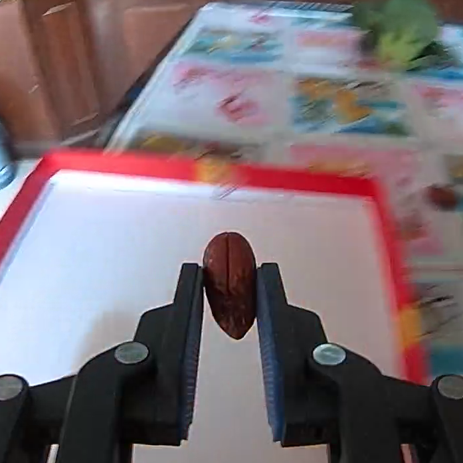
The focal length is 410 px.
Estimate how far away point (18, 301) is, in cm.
22.5
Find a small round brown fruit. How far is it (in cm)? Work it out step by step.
Pixel: (228, 254)
Opposite edges: (228, 232), (230, 335)
Apparent size = √((230 − 228)² + (335 − 232)²) = 103 px
Actual size ≈ 3.1 cm
Depth = focal length × actual size / apparent size = 410 × 3.1 / 103 = 12.3 cm
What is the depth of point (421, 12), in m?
0.448
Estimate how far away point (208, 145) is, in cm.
36.7
